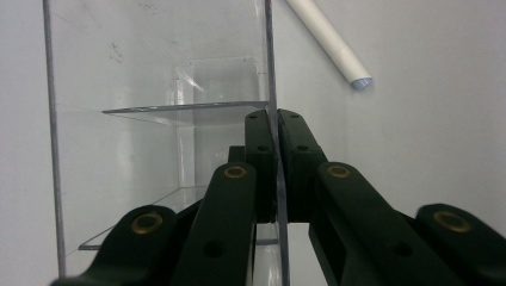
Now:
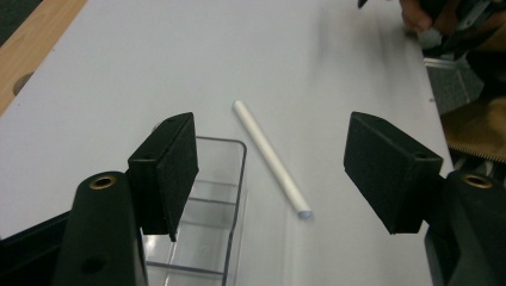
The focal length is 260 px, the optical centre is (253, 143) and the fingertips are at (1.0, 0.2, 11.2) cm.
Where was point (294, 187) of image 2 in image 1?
[342, 46]
